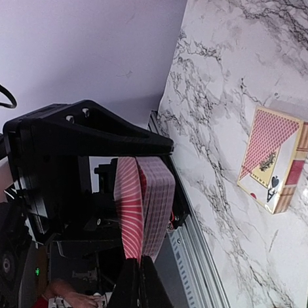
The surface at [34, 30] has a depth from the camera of 39.3 cm.
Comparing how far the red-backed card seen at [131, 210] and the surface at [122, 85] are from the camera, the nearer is the red-backed card seen at [131, 210].
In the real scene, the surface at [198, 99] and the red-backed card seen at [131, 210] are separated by 28.7 cm, point to point.
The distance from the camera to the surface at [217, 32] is 30.6 cm.
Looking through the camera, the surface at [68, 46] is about 44.3 cm away.
